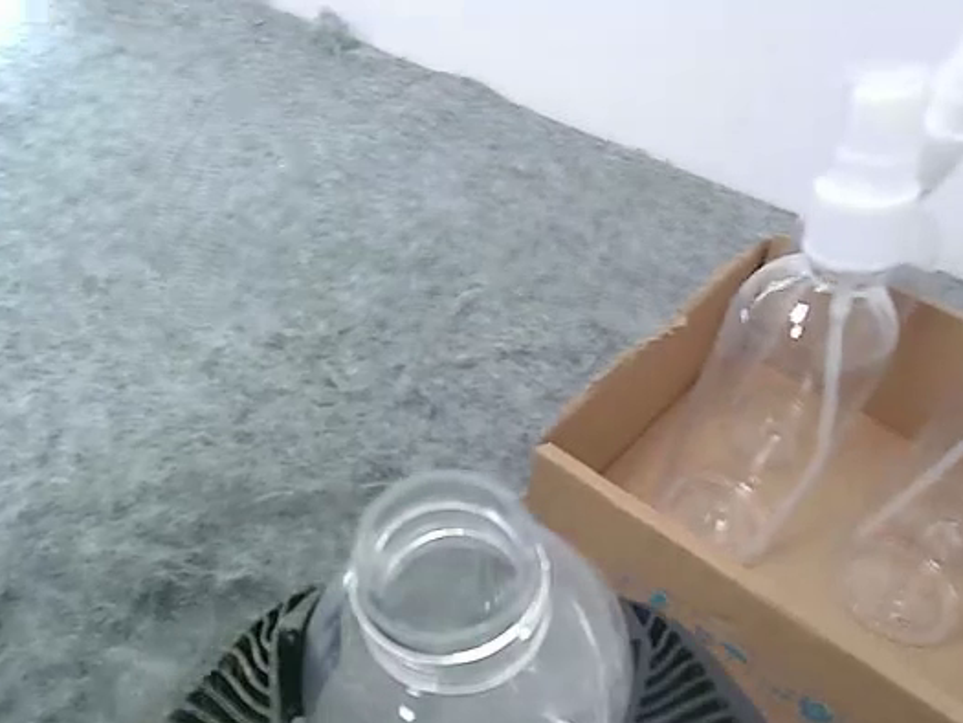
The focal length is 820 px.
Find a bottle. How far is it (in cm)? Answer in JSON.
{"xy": [804, 344], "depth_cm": 21.4}
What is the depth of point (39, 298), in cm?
32.4
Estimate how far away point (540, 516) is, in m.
0.237
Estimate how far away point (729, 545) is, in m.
0.273
